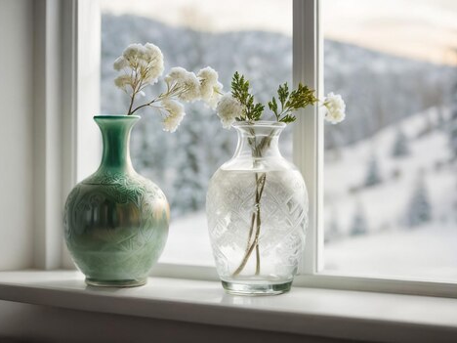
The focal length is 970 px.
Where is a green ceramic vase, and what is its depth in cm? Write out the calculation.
Location: (115, 215)
Opposite edges: (115, 285), (117, 115)
Apparent size = √((117 − 115)² + (285 − 115)²) = 170 px
Real size ≈ 25.1 cm
Depth = focal length × real size / apparent size = 970 × 25.1 / 170 = 143.2 cm
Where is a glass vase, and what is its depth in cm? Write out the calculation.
Location: (258, 213)
Opposite edges: (256, 293), (258, 121)
Apparent size = √((258 − 256)² + (293 − 121)²) = 172 px
Real size ≈ 24.2 cm
Depth = focal length × real size / apparent size = 970 × 24.2 / 172 = 136.5 cm
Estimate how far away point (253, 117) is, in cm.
140.2
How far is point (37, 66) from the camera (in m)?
1.673
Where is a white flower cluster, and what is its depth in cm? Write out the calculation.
Location: (176, 80)
Opposite edges: (113, 64), (216, 103)
Apparent size = √((216 − 113)² + (103 − 64)²) = 110 px
Real size ≈ 16.4 cm
Depth = focal length × real size / apparent size = 970 × 16.4 / 110 = 144.6 cm
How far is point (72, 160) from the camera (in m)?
1.677
